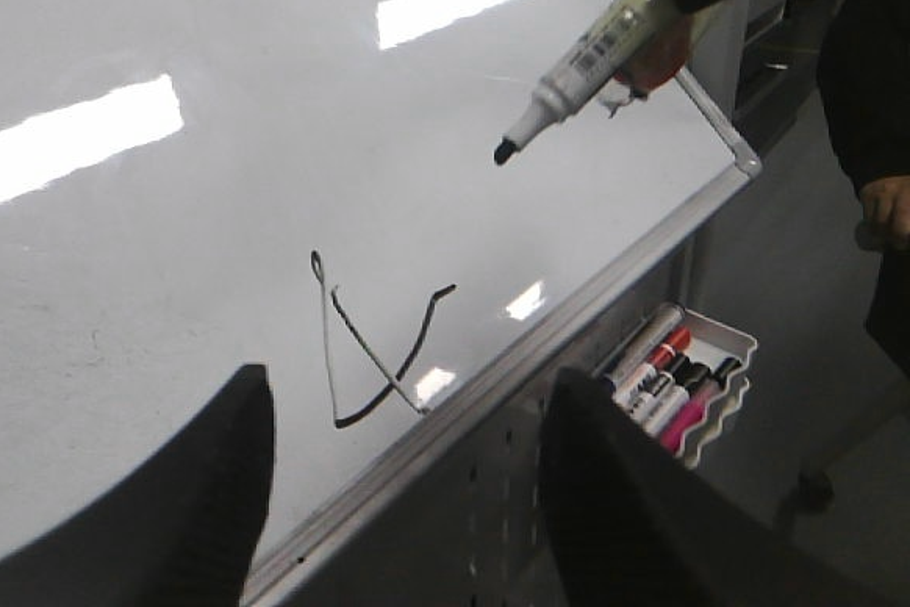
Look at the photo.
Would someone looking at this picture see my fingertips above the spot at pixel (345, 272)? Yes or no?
No

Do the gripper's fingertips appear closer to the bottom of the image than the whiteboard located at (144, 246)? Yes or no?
Yes

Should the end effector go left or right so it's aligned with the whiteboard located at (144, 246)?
Left

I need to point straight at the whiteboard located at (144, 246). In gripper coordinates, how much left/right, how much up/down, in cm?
11 cm to the left, 6 cm down

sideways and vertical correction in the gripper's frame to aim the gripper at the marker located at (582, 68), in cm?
5 cm to the right, 3 cm up

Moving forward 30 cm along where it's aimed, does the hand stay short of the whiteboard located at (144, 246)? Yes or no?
No

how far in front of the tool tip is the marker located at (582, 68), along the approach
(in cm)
12 cm

